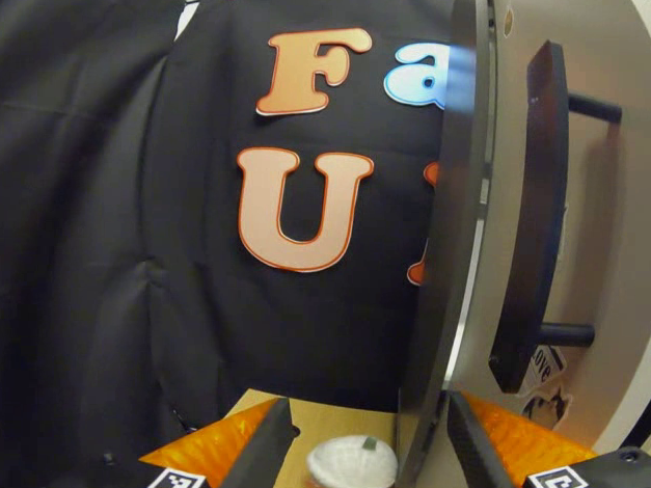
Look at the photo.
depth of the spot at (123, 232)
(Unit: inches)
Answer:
30.6 inches
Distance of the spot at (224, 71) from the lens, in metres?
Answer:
0.830 metres
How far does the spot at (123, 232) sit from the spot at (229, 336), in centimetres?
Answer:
43.6 centimetres
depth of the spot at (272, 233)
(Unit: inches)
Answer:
31.8 inches
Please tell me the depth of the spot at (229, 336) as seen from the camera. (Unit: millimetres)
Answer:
856 millimetres
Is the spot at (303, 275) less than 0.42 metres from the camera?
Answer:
no
